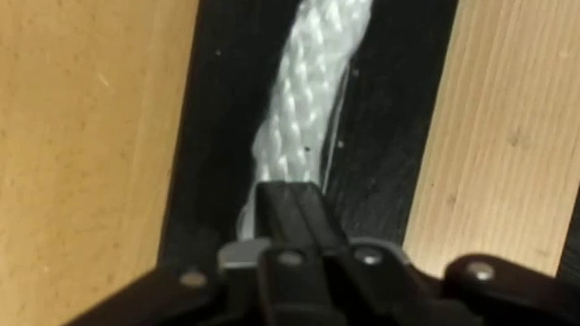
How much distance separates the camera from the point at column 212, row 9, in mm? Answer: Approx. 174 mm
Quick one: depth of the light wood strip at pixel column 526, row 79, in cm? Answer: Approx. 25.7 cm
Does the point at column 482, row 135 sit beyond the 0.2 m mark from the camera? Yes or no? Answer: Yes
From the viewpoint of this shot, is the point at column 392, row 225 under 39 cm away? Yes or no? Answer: Yes
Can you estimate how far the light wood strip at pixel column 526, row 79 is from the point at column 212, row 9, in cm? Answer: Approx. 13.5 cm
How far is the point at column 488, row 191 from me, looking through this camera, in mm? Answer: Approx. 259 mm
